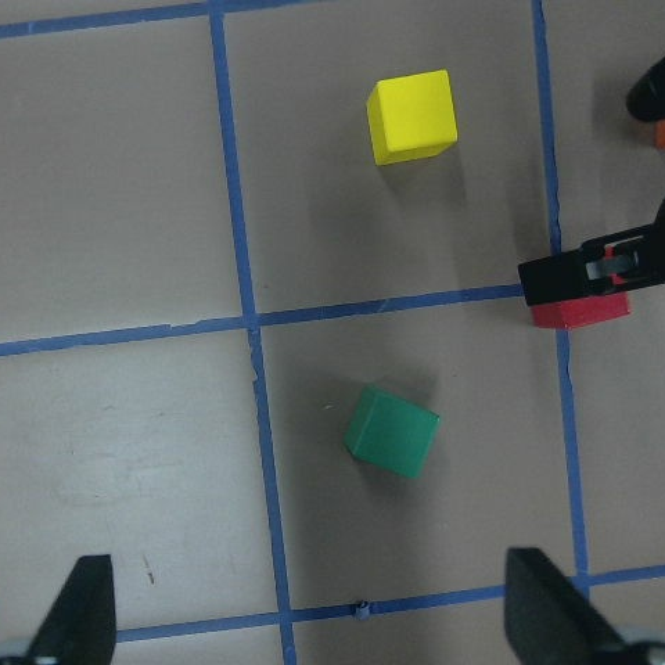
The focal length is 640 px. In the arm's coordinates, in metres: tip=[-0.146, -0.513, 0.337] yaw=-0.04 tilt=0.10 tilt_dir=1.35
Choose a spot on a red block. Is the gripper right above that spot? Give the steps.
Red block: at (565, 315)
Going straight down, the gripper lands at: (266, 402)
Gap right in the picture ≈ 0.208 m
Gap up in the picture ≈ 0.064 m
Picture right, in the arm's axes = (cos(yaw), sin(yaw)) = (cos(-0.04), sin(-0.04)) = (0.999, -0.040)
Picture up, in the arm's axes = (-sin(yaw), cos(yaw)) = (0.040, 0.999)
Move = gap right · picture right + gap up · picture up = 0.208 · (0.999, -0.040) + 0.064 · (0.040, 0.999) = (0.210, 0.056) m
Goal = tip + move = (-0.146, -0.513) + (0.210, 0.056) = (0.064, -0.457) m
Distance to move = √(0.210² + 0.056²) = 0.217 m
Lined up (within 0.02 m)? 0.217 ≥ 0.02, so no
